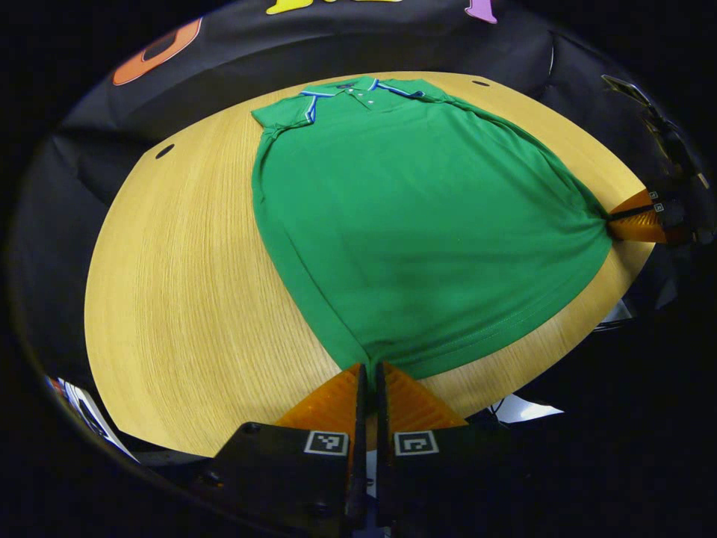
Seen from the camera, the spot at pixel (533, 319) lies at a depth of 153 millimetres.
Seen from the camera, the green shirt @ (409, 224) lies at a depth of 191 millimetres.
Seen from the camera, the spot at pixel (346, 196) lies at a depth of 210 millimetres.
Seen from the camera, the spot at pixel (371, 245) lies at a depth of 186 millimetres.
Seen from the camera, the spot at pixel (447, 360) lies at a depth of 149 millimetres.
Seen from the camera, the spot at pixel (535, 294) lies at a depth of 160 millimetres.
The distance between the camera and the spot at pixel (320, 285) comes out to 178 millimetres.
